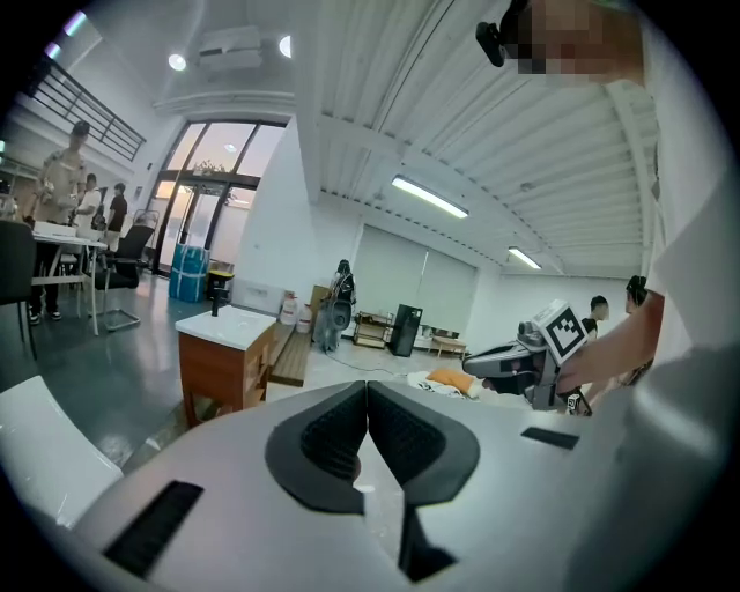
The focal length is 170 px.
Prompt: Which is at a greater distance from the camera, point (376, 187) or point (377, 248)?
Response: point (377, 248)

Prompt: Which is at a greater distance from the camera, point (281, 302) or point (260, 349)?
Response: point (281, 302)

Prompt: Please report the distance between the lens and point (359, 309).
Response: 13.0 ft

